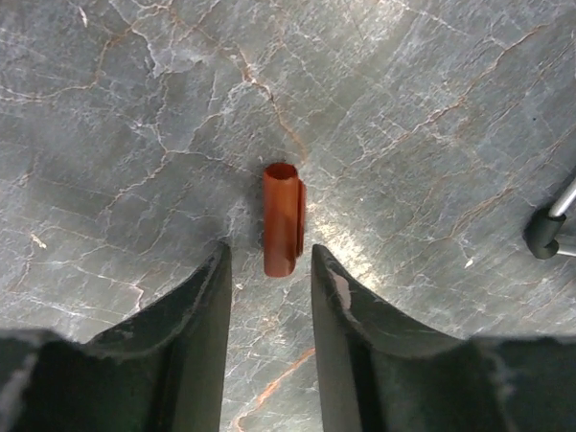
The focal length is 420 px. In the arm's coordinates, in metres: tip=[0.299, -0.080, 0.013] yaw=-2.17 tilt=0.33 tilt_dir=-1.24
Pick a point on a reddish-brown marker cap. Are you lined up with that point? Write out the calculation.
Reddish-brown marker cap: at (285, 190)
Going straight down, the gripper lands at: (270, 255)
Error right in the image ≈ 0.005 m
Error up in the image ≈ 0.029 m
Image right, in the arm's axes = (cos(yaw), sin(yaw)) = (cos(-2.17), sin(-2.17)) = (-0.564, -0.826)
Image up, in the arm's axes = (-sin(yaw), cos(yaw)) = (0.826, -0.564)
Move = error right × image right + error up × image up = 0.005 × (-0.564, -0.826) + 0.029 × (0.826, -0.564) = (0.021, -0.020) m
Target = tip + move = (0.299, -0.080) + (0.021, -0.020) = (0.320, -0.100) m
Distance to move = √(0.021² + (-0.020)²) = 0.029 m
Lined up (within 0.02 m)? 0.029 ≥ 0.02, so no
